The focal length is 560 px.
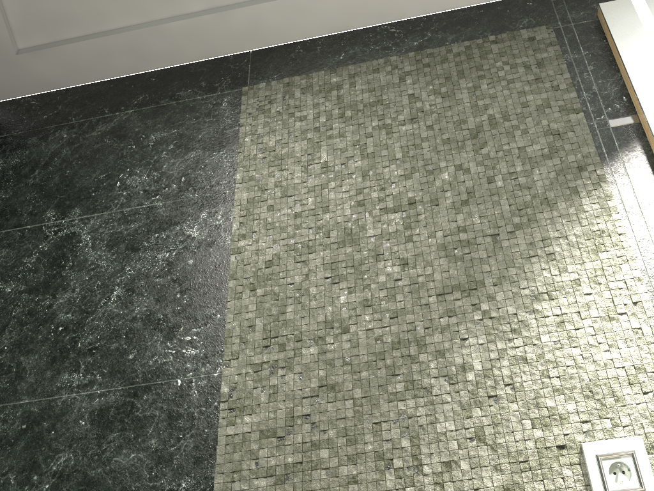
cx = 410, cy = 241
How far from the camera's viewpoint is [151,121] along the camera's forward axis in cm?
188

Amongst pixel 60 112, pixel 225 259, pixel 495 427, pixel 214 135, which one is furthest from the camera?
pixel 60 112

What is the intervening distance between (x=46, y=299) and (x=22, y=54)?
0.92m

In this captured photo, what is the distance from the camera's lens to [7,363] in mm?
1498

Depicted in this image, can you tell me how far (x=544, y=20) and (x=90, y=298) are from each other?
5.30ft

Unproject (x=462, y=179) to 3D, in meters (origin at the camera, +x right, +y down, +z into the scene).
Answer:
(0.14, -0.17, 1.55)

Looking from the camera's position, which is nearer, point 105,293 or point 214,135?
point 105,293

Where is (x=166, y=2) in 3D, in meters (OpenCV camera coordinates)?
(-0.80, -0.78, 1.83)

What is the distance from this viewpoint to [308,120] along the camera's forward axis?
69.3 inches

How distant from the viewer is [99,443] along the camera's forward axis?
1.34 meters

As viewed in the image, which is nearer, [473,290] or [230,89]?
[473,290]

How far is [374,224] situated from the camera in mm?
1522

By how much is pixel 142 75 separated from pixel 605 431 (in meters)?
1.89

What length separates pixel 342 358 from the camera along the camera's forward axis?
135 cm

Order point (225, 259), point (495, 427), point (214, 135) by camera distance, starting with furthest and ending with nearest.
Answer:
1. point (214, 135)
2. point (225, 259)
3. point (495, 427)

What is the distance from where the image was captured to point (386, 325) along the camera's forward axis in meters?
1.37

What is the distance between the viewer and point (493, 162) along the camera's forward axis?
1559 millimetres

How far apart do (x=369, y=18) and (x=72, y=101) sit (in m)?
1.11

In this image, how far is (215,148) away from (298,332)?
724 millimetres

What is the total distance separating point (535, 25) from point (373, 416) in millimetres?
1319

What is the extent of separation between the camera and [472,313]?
4.42ft

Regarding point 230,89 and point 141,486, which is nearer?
point 141,486

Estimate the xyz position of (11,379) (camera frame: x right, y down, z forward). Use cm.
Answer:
(-105, 36, 147)
